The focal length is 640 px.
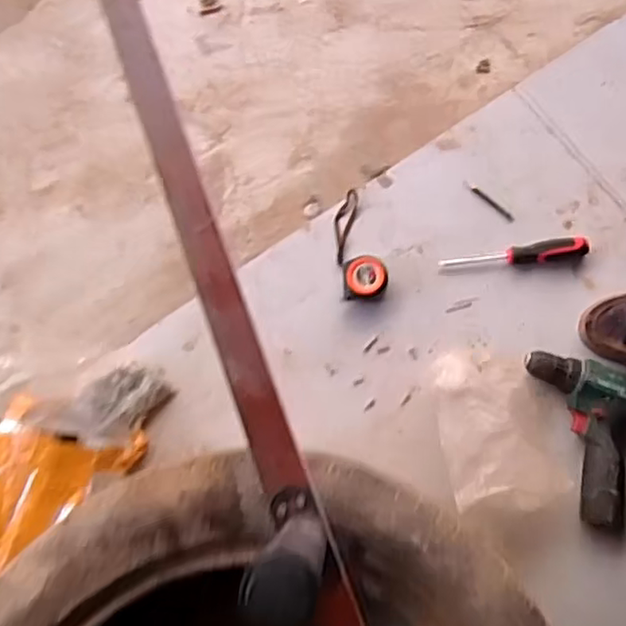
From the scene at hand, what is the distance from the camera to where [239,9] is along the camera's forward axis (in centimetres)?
114.8

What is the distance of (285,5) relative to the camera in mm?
1137

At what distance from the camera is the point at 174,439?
864mm

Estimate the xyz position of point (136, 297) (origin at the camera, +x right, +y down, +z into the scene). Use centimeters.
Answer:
(-27.0, -2.7, 100.3)

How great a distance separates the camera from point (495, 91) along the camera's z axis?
105.5 centimetres

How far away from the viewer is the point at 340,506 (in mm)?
604

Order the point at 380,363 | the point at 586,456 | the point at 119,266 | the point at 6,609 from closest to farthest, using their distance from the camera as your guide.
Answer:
the point at 6,609 → the point at 586,456 → the point at 380,363 → the point at 119,266

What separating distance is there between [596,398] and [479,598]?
33.4 centimetres

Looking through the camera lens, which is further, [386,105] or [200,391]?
[386,105]

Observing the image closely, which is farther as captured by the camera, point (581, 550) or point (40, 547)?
point (581, 550)

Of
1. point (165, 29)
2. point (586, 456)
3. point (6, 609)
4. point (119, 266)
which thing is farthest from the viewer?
point (165, 29)

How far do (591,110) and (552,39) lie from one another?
24.0 cm

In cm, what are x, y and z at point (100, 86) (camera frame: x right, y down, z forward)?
(-36.6, -39.5, 109.6)

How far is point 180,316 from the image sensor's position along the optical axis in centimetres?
89.6

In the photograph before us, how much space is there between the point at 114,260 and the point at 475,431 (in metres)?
0.61

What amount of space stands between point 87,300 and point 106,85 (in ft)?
1.25

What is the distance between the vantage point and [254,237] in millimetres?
1016

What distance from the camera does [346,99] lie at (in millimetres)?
1081

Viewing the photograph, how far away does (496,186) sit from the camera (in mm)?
902

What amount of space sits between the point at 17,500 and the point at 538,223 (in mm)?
757

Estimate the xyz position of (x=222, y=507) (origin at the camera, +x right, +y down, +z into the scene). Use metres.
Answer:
(-0.082, 0.178, 0.616)

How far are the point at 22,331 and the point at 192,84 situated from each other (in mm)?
492
